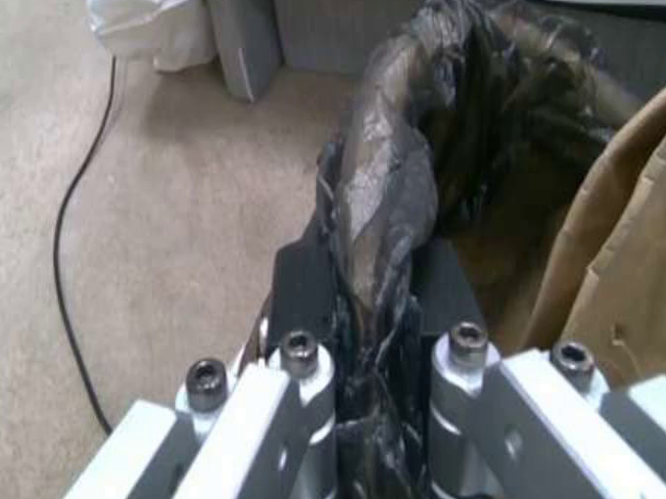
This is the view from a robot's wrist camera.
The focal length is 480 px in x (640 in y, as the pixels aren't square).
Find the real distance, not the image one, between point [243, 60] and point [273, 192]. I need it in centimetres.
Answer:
18.7 cm
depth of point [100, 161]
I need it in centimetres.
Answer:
79.6 cm
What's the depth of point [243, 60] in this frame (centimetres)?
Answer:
78.0 cm
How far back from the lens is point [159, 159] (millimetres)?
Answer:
787 mm
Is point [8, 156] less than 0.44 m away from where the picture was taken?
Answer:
no
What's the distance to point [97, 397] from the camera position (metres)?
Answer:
0.576 m
